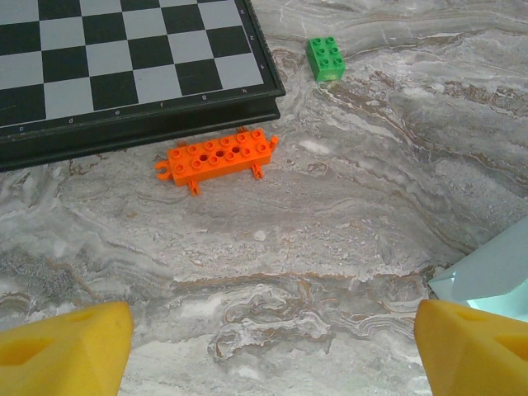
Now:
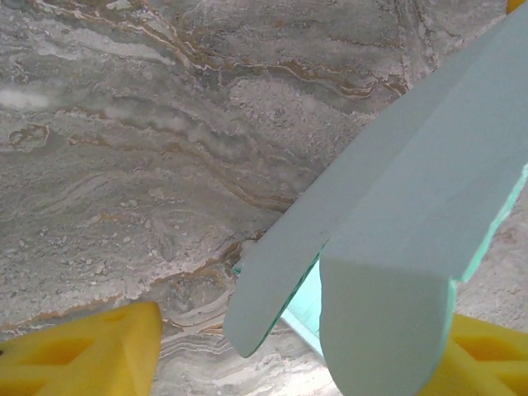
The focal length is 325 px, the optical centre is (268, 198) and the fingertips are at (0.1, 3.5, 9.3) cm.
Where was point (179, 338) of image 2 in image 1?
[387, 317]
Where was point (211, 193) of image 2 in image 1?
[417, 228]
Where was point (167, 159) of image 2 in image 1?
[392, 200]
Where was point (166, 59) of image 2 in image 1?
[397, 139]
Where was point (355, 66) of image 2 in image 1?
out of view
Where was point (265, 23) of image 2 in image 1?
[463, 126]
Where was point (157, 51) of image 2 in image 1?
[392, 133]
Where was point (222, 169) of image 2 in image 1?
[426, 214]
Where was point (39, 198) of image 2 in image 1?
[318, 204]
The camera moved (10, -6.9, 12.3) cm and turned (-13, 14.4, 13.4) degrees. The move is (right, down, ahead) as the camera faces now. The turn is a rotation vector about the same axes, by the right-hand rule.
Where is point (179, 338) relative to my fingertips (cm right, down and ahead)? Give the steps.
In image 1: (387, 317)
Lens distortion: small
Without the rotation = (387, 317) rotated by (13, -14.4, -13.4) degrees = (311, 216)
Shift in x = 311 - 179 = 132 px
Pixels from centre = 311 - 268 = 43 px
Depth = (focal length * move right - pixels from centre * move ahead) / shift = (325 * 10 - 43 * 12.3) / 132 = (3250 - 528.9) / 132 = 2721.1 / 132 = 20.6 cm
Right of the camera = (x - centre x) * depth / focal length = (179 - 268) * 20.6 / 325 = -5.6 cm
Down from the camera = (y - centre y) * depth / focal length = (338 - 198) * 20.6 / 325 = 8.9 cm
Offset = (right, down, depth) - fingertips = (-5.6, 8.9, 20.6) - (0.1, 3.5, 9.3) = (-5.7, 5.4, 11.3) cm
Would closing now pinch that exact spot? no
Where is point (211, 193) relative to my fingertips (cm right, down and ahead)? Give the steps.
In image 1: (417, 228)
Lens distortion: small
Without the rotation = (417, 228) rotated by (13, -14.4, -13.4) degrees = (323, 131)
Shift in x = 323 - 211 = 112 px
Pixels from centre = 323 - 268 = 55 px
Depth = (focal length * move right - pixels from centre * move ahead) / shift = (325 * 10 - 55 * 12.3) / 112 = (3250 - 676.5) / 112 = 2573.5 / 112 = 23.0 cm
Right of the camera = (x - centre x) * depth / focal length = (211 - 268) * 23.0 / 325 = -4.0 cm
Down from the camera = (y - centre y) * depth / focal length = (193 - 198) * 23.0 / 325 = -0.4 cm
Offset = (right, down, depth) - fingertips = (-4.0, -0.4, 23.0) - (0.1, 3.5, 9.3) = (-4.1, -3.9, 13.7) cm
Would closing now pinch that exact spot? no
